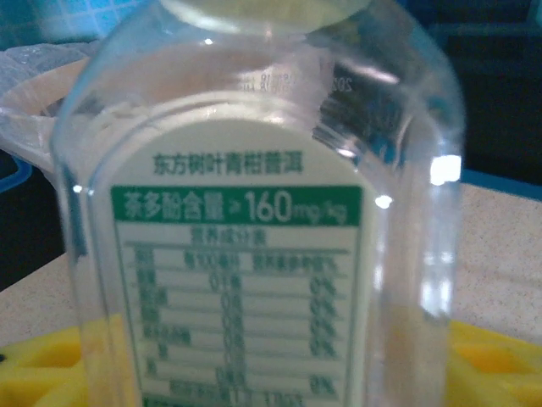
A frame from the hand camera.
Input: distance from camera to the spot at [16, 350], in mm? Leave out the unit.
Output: 67
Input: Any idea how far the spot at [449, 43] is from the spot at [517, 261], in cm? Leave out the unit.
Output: 35.9
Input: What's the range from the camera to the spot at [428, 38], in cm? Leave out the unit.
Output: 55.5
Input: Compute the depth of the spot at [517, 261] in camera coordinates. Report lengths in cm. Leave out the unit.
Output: 43.0
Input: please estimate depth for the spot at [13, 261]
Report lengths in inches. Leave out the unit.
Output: 20.3
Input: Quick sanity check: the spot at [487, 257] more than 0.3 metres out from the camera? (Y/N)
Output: Y.
